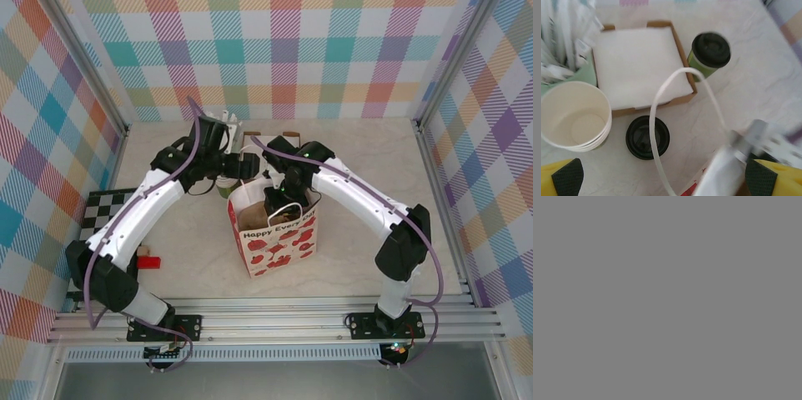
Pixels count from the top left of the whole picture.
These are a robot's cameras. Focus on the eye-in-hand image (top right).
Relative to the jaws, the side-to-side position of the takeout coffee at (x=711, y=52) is 9.9 cm to the right.
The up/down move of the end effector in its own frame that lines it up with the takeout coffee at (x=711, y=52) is 1.3 cm up.
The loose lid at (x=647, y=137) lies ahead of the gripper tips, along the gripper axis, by 22.7 cm.
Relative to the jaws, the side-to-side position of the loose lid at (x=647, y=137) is 3.3 cm to the left.
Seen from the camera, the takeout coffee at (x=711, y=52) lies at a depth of 35.0 cm.
